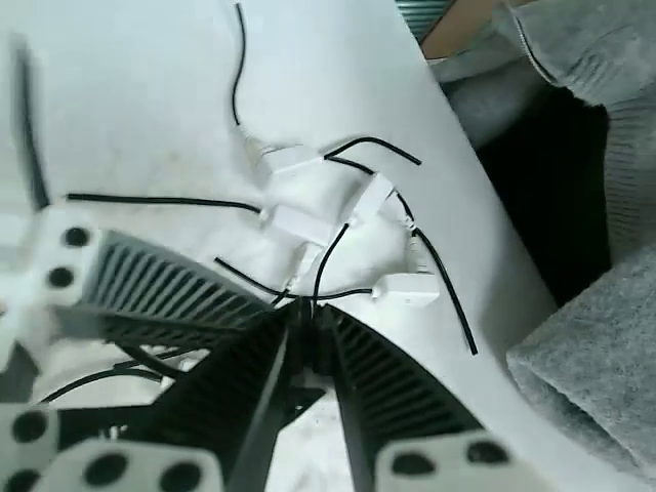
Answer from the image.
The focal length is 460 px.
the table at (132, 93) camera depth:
332 mm
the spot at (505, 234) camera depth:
448 mm
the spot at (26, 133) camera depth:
294 mm
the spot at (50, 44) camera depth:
318 mm
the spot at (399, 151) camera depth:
416 mm
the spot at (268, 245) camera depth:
343 mm
